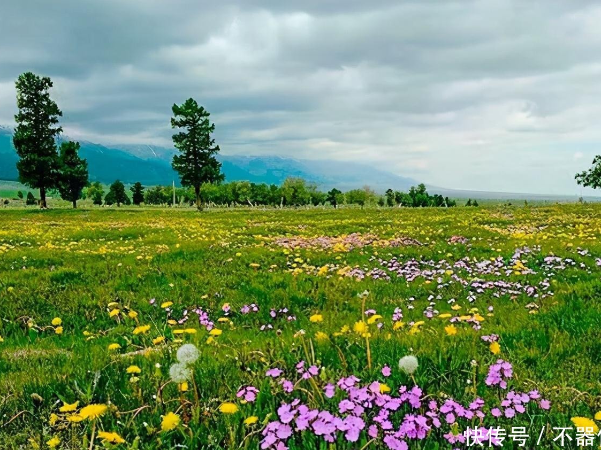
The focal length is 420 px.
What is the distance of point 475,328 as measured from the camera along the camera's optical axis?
544 centimetres

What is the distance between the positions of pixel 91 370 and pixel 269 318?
392 centimetres

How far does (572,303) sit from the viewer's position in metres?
6.40

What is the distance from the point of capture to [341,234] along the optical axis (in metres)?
19.4

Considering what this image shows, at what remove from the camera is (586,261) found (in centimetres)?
986

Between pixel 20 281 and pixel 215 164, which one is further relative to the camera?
pixel 215 164

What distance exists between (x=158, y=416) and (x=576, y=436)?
2.83 meters

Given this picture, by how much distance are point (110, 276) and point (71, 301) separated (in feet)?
5.98

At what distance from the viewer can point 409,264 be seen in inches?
443

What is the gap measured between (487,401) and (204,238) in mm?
16022

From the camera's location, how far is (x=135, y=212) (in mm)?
52609

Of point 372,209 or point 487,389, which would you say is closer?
point 487,389

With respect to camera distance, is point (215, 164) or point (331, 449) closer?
point (331, 449)

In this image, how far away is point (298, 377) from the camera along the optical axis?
352 cm

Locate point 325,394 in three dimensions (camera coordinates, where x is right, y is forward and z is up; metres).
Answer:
(0.18, 2.97, -1.21)

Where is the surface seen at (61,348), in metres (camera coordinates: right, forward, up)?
(-3.13, 5.58, -1.62)

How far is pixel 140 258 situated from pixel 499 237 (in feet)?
40.0

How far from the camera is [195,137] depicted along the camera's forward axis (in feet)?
216

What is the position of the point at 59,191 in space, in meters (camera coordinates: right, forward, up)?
(-40.29, 71.49, 5.59)

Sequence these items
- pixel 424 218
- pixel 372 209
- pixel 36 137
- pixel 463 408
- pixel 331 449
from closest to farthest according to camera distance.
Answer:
1. pixel 331 449
2. pixel 463 408
3. pixel 424 218
4. pixel 372 209
5. pixel 36 137

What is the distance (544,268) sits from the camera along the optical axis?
9.53m

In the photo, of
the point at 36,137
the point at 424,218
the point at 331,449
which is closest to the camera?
the point at 331,449

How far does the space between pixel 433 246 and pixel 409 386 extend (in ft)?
36.0
